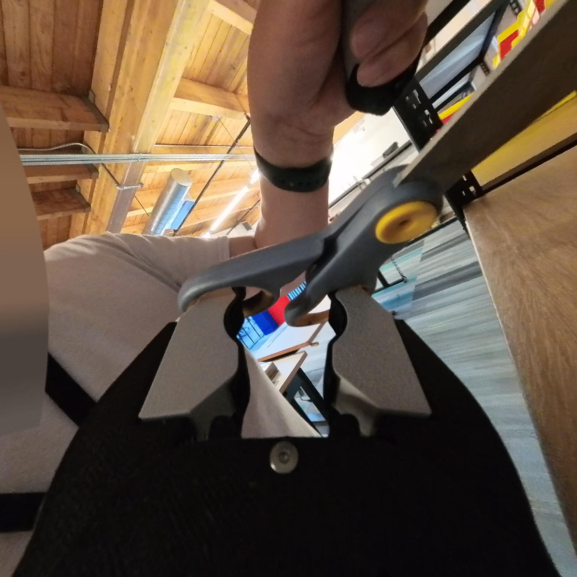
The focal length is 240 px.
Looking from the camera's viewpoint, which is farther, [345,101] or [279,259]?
[345,101]

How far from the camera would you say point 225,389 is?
68mm

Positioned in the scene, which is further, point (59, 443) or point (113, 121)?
point (113, 121)

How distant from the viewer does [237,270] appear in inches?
3.62

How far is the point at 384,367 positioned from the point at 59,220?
14.839ft

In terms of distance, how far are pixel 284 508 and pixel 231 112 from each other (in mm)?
3782

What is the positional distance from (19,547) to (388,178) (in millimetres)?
290

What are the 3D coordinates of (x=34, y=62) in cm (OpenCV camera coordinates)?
(-183.4, -162.8, 174.7)

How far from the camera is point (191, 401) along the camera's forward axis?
0.065 metres

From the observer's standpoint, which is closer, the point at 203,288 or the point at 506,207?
the point at 203,288

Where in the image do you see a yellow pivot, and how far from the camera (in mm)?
(406,221), 74 mm

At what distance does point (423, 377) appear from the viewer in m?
0.071

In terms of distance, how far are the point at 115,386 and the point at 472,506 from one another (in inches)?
3.41

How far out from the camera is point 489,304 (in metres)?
2.046

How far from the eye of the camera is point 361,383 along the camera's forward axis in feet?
0.226

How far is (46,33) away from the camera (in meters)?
1.657

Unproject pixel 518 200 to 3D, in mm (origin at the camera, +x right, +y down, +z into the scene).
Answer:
(229, -88, 242)

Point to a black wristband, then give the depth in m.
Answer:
(293, 175), 0.194 m

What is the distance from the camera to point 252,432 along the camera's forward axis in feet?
0.830
